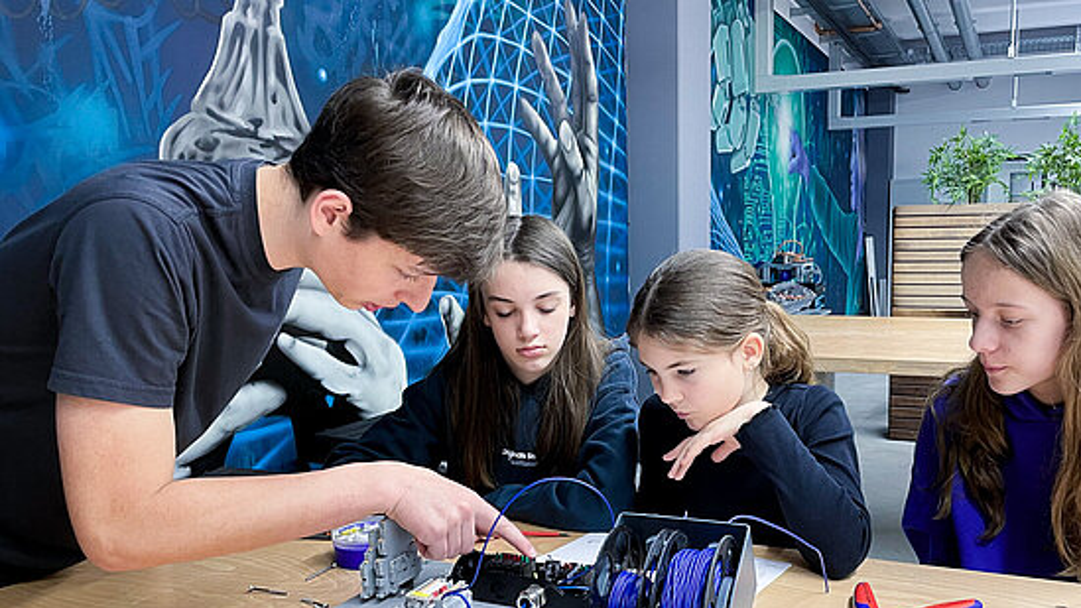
Measured from the camera, the small black component at column 524, row 579 is one hundred thirty-six centimetres away.
The straight-line distance between the small black component at column 524, row 579 and the spot at column 688, row 300 is forty-eight centimetres.
The depth of the spot at column 759, row 420 is one hundred fifty-five centimetres.
Seen from the camera, the spot at column 688, row 300 lies at a depth of one hundred sixty-six centimetres.
